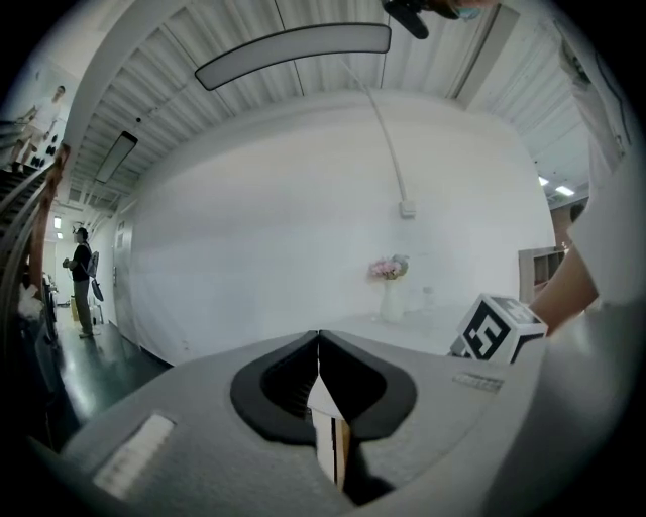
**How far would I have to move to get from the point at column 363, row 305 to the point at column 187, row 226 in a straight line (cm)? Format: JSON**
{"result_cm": 154.5}

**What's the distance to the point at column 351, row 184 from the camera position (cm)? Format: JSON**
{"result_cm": 90.4}

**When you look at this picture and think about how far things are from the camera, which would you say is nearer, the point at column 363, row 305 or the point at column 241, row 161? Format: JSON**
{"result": "point at column 363, row 305"}

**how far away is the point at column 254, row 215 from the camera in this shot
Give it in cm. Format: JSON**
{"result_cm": 97.9}

